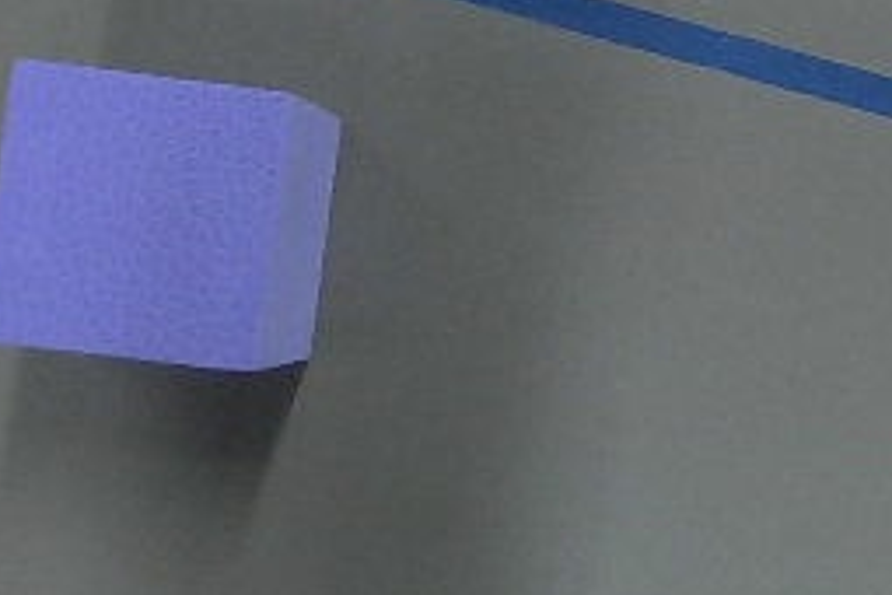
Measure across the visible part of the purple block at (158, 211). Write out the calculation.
Real span: about 6.0 cm
Endpoints: (139, 357), (175, 83)
Span in pixels = sqrt((175 - 139)^2 + (357 - 83)^2) = 276 px
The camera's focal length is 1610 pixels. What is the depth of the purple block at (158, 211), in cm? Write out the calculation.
Depth = focal length * real span / span in pixels = 1610 * 6.0 / 276 = 35.0 cm
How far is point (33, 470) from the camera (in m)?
0.405
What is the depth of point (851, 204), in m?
0.417
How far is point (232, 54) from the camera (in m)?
0.414
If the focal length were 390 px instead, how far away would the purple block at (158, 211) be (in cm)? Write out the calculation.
Depth = focal length * real span / span in pixels = 390 * 6.0 / 276 = 8.5 cm
